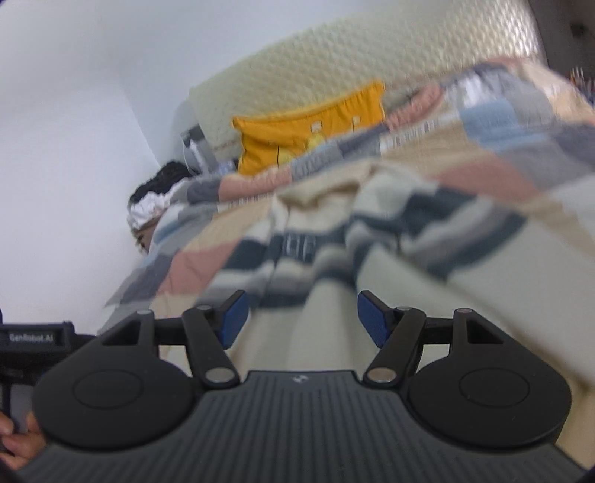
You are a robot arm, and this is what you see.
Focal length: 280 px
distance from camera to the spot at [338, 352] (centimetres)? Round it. Around 25 centimetres
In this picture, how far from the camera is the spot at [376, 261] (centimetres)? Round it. Around 28 centimetres
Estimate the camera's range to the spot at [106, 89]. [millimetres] Around 1204 millimetres
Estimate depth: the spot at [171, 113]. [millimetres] Around 1394 millimetres
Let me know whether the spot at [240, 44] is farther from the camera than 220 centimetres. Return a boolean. False
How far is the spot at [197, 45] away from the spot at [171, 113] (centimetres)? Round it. Around 44 centimetres
